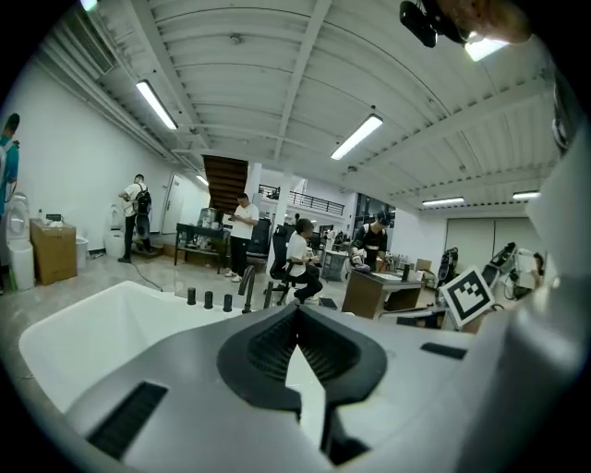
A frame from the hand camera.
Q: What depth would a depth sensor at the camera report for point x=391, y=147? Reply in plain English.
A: It's roughly 6.6 feet from the lens.
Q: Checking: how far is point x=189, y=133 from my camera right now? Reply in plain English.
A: Approximately 7.7 feet.
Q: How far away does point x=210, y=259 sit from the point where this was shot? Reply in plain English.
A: It's 9.9 feet away.
